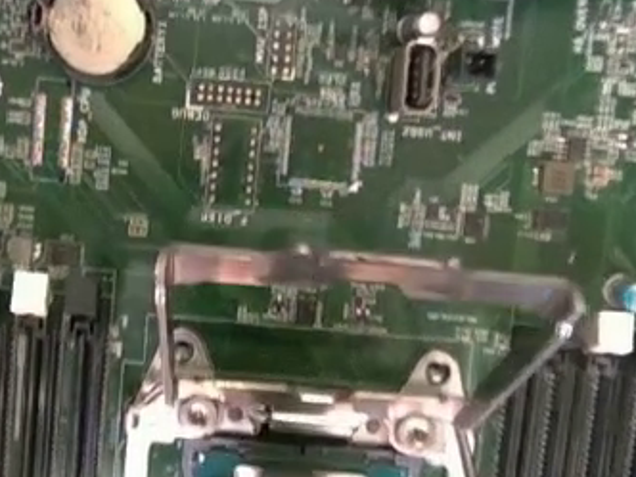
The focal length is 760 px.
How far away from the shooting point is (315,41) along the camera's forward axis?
16.2 cm

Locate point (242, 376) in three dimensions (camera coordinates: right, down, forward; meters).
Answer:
(-0.016, 0.030, 0.163)

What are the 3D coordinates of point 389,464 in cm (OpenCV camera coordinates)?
(1.5, 4.9, 16.6)

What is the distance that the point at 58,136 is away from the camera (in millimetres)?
157

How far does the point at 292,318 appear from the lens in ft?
0.544

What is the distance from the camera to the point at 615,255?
0.568 feet

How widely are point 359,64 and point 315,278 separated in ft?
0.154

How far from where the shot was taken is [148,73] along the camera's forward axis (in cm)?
15.8

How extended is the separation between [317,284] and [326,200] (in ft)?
0.060

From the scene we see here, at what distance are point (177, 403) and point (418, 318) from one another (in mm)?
55

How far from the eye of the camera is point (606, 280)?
0.569ft

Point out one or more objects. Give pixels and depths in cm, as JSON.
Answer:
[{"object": "metal bracket", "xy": [366, 267], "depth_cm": 16.7}]

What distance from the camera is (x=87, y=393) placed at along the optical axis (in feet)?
0.526

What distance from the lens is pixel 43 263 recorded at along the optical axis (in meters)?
0.158

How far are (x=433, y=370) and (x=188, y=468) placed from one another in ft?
0.189
